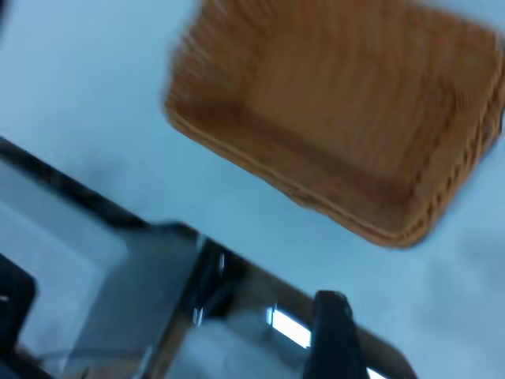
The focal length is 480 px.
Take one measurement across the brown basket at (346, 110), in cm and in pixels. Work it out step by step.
Physical span ≈ 32.5 cm
Edge pixels: (199, 14), (478, 160)
Apparent span = √((478 - 199)² + (160 - 14)²) = 315 px
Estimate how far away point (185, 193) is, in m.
0.667
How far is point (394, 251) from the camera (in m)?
0.551
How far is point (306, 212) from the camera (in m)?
0.595
